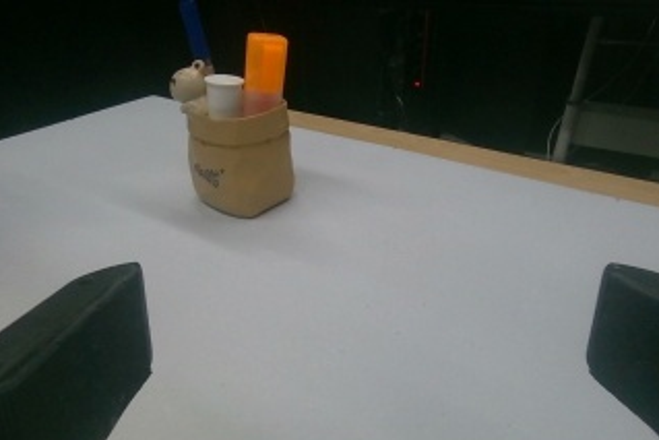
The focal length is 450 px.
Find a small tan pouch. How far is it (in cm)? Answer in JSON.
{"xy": [240, 160], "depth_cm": 31.7}
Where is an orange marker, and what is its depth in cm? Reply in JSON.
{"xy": [267, 46], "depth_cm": 29.4}
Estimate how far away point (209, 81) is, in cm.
30.1
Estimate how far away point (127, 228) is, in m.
0.339
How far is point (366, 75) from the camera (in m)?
1.607
